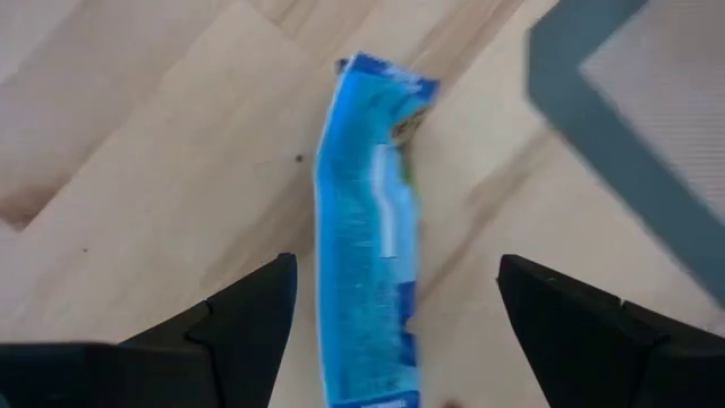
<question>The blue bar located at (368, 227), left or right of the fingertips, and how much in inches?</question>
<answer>0.4 to the left</answer>
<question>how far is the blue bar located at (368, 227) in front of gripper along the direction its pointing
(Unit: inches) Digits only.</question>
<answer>0.9</answer>
